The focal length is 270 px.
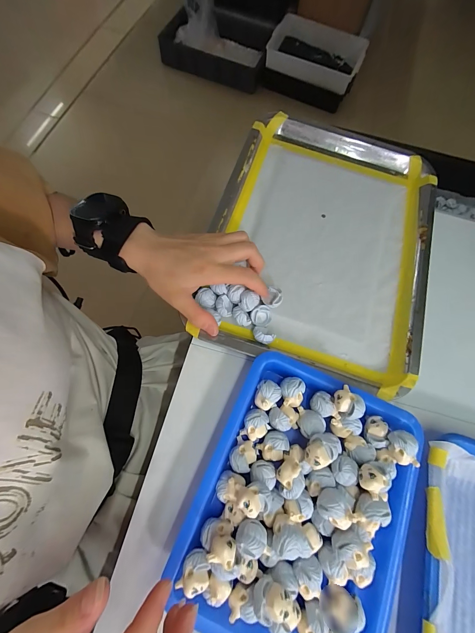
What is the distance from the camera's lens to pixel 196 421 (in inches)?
10.53

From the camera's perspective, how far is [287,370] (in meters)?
0.274

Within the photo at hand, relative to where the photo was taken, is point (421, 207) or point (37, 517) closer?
point (37, 517)

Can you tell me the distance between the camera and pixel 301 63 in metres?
1.428

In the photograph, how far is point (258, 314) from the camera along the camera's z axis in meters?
0.301

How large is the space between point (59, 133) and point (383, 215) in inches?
81.67

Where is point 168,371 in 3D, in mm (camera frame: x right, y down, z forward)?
(-92, 73, 358)

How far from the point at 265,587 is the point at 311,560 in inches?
1.72

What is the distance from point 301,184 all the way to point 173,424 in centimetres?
33.7

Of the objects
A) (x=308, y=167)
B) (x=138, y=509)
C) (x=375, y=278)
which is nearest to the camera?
(x=138, y=509)

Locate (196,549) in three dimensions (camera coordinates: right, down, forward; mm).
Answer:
(-33, 187, 217)

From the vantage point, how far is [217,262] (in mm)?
270

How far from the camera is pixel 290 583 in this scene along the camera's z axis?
0.702 ft

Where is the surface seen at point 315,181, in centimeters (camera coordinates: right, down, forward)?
(10.6, -18.4, 36.9)

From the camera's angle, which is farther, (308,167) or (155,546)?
(308,167)

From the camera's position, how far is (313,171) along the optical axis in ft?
1.236

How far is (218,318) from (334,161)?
0.295m

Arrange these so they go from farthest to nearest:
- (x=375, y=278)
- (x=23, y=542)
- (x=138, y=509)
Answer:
1. (x=375, y=278)
2. (x=138, y=509)
3. (x=23, y=542)

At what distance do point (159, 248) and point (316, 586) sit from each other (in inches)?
12.54

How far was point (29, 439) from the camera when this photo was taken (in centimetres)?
18.3

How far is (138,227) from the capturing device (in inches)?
10.90

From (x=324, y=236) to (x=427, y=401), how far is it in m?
0.223

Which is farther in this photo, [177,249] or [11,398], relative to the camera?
[177,249]
